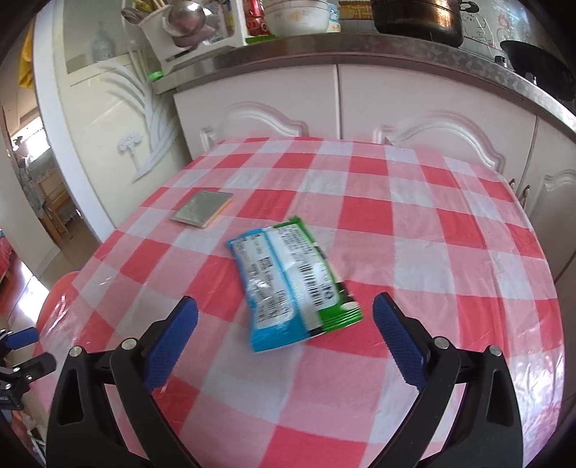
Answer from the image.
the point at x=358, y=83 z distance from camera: 12 inches
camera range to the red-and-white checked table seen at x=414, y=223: 8 inches
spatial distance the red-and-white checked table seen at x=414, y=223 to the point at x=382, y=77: 10 inches
